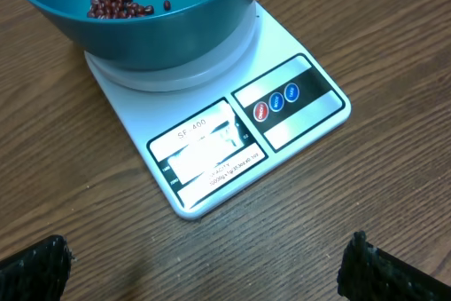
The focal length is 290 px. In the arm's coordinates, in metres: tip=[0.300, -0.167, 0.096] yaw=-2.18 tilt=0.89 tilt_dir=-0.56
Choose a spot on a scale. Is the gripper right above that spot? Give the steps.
Scale: at (223, 114)
Where the gripper would land: (218, 267)
Gap right in the picture ≈ 0.005 m
Gap up in the picture ≈ 0.102 m
Picture right, in the arm's axes = (cos(yaw), sin(yaw)) = (cos(-2.18), sin(-2.18)) = (-0.572, -0.820)
Picture up, in the arm's axes = (-sin(yaw), cos(yaw)) = (0.820, -0.572)
Move = gap right × picture right + gap up × picture up = 0.005 × (-0.572, -0.820) + 0.102 × (0.820, -0.572) = (0.081, -0.062) m
Goal = tip + move = (0.300, -0.167) + (0.081, -0.062) = (0.381, -0.229) m
Length of the move = √(0.081² + (-0.062)²) = 0.102 m
Lined up (within 0.02 m)? 0.102 ≥ 0.02, so no
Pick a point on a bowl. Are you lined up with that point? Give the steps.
Bowl: at (157, 42)
Where the gripper would land: (218, 267)
Gap right in the picture ≈ -0.030 m
Gap up in the picture ≈ 0.112 m
Picture right, in the arm's axes = (cos(yaw), sin(yaw)) = (cos(-2.18), sin(-2.18)) = (-0.572, -0.820)
Picture up, in the arm's axes = (-sin(yaw), cos(yaw)) = (0.820, -0.572)
Move = gap right × picture right + gap up × picture up = -0.030 × (-0.572, -0.820) + 0.112 × (0.820, -0.572) = (0.109, -0.039) m
Goal = tip + move = (0.300, -0.167) + (0.109, -0.039) = (0.409, -0.206) m
Length of the move = √(0.109² + (-0.039)²) = 0.116 m
Lined up (within 0.02 m)? 0.116 ≥ 0.02, so no
